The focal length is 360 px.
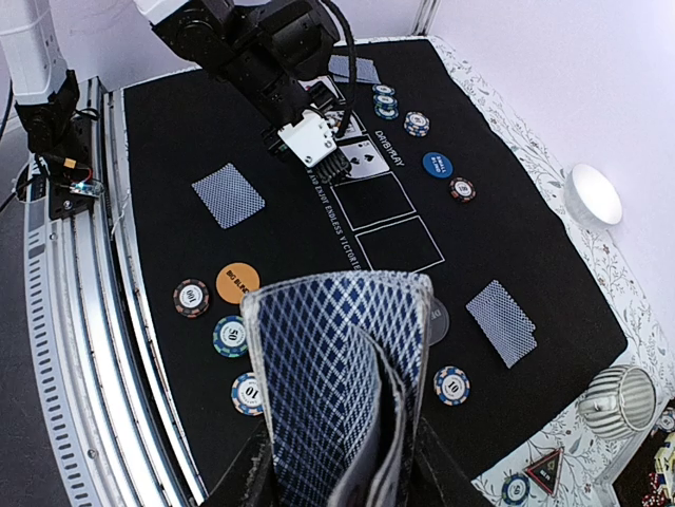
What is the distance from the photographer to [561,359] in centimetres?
40.0

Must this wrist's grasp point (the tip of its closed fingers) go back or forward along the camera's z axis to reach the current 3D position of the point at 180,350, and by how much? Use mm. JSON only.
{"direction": "forward", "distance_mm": 246}

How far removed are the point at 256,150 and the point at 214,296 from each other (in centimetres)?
21.3

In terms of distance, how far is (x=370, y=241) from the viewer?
0.44m

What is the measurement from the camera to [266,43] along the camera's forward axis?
0.30m

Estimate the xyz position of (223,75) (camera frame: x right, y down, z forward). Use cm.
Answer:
(-12.0, -18.0, 32.6)

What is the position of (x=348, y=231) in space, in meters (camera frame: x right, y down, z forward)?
(0.011, -0.024, 0.437)

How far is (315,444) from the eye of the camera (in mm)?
68

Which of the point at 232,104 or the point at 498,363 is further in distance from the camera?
the point at 232,104

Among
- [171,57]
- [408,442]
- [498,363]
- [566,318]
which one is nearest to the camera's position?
[408,442]

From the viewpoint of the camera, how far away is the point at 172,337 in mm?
344

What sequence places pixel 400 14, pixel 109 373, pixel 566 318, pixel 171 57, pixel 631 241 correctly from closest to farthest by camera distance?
1. pixel 109 373
2. pixel 566 318
3. pixel 631 241
4. pixel 171 57
5. pixel 400 14

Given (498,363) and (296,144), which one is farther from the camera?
(498,363)

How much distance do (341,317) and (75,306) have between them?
407 mm

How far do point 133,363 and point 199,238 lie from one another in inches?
6.43

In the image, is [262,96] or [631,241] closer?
[262,96]

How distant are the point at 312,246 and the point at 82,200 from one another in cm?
31.5

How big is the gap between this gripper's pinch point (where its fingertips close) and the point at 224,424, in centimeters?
27.6

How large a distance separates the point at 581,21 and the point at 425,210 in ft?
1.45

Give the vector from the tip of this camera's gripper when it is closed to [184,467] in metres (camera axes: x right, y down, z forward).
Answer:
(-0.156, 0.162, 0.197)

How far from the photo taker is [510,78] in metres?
0.61

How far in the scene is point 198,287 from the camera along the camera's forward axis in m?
0.37

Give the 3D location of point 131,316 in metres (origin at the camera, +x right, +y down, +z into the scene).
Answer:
(-0.234, 0.073, 0.352)

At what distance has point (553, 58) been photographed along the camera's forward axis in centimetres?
50.5

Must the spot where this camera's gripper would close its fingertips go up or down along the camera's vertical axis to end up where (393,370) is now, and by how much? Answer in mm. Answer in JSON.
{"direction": "up", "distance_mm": 29}

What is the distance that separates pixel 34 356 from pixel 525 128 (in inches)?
34.03

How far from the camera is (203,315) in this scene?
14.20 inches
